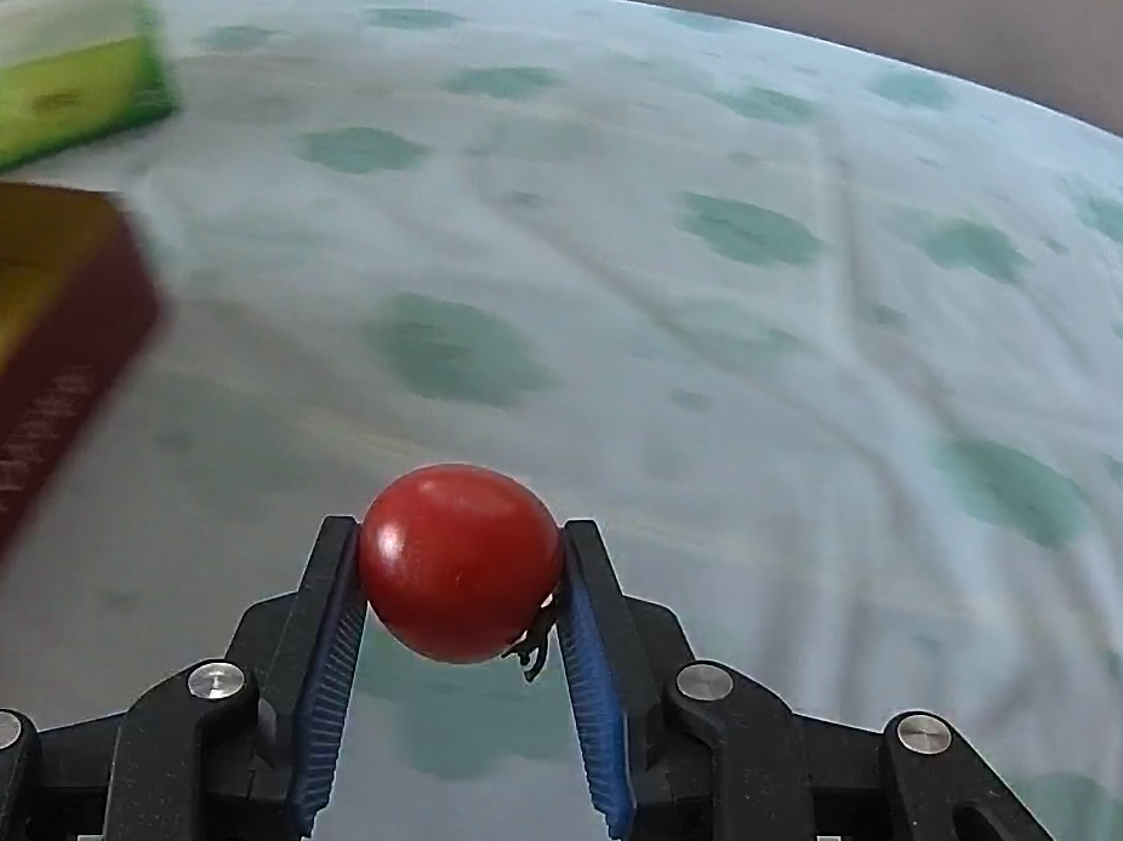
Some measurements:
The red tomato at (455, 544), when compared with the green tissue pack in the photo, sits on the right.
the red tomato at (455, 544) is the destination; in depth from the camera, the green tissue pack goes closer
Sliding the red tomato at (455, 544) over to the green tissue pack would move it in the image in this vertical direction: up.
